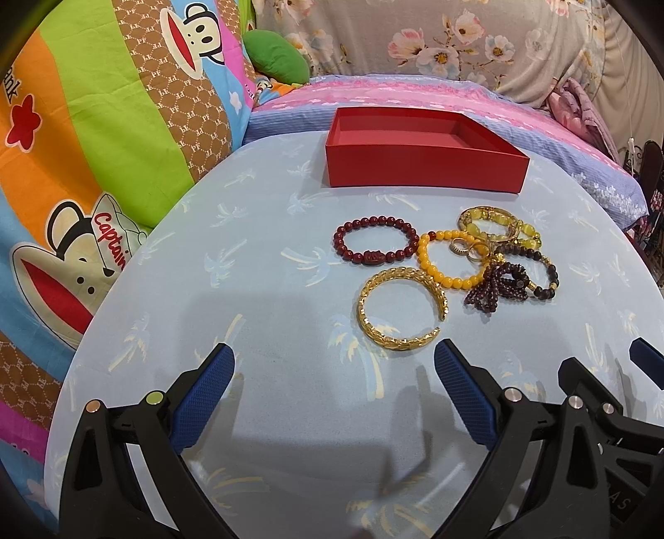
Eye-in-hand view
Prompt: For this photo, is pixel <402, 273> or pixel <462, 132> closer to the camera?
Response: Pixel <402, 273> is in front.

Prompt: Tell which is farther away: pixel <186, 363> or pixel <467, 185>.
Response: Farther: pixel <467, 185>

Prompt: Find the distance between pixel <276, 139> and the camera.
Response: The camera is 0.441 m from pixel <276, 139>.

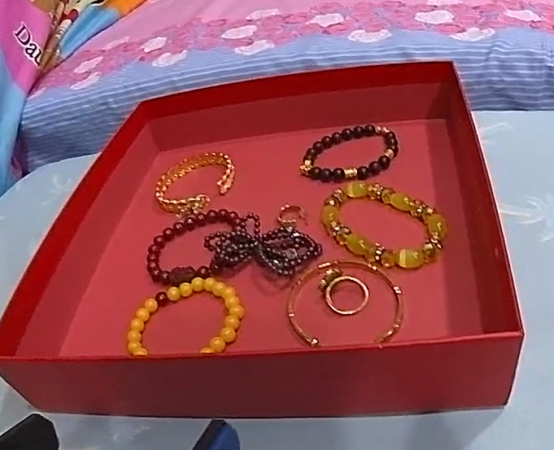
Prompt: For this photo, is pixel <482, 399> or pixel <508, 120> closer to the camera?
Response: Pixel <482, 399> is in front.

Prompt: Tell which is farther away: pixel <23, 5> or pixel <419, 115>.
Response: Farther: pixel <23, 5>

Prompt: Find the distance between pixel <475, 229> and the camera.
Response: The camera is 0.246 m from pixel <475, 229>.

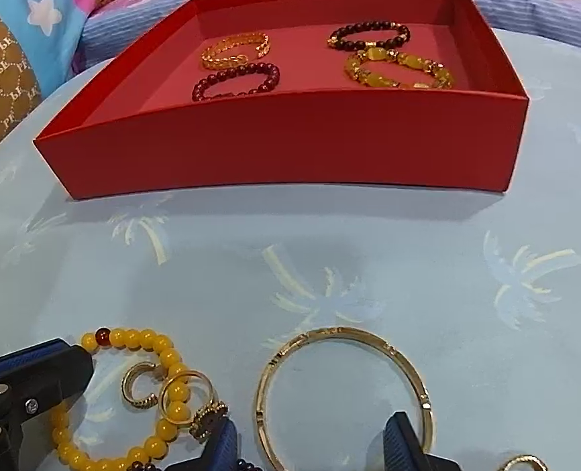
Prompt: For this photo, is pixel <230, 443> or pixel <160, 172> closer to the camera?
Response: Pixel <230, 443> is in front.

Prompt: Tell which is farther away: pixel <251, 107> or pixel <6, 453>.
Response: Farther: pixel <251, 107>

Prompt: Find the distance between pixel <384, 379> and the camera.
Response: The camera is 0.125 m from pixel <384, 379>.

